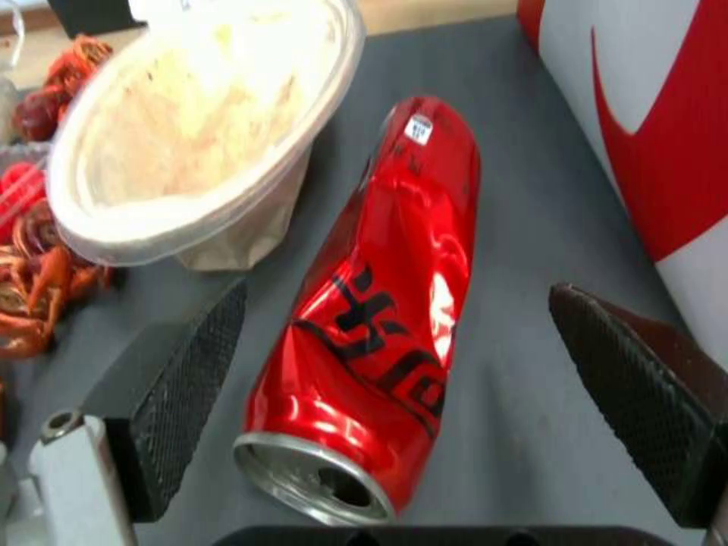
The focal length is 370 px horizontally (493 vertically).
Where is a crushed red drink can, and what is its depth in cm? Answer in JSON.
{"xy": [337, 438], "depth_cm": 10.7}
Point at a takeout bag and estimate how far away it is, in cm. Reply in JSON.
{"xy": [638, 69], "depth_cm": 16.4}
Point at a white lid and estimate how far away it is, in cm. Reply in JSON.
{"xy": [198, 116], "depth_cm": 24.0}
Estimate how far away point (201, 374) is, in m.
0.094
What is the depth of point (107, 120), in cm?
20.2
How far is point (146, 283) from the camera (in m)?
0.222
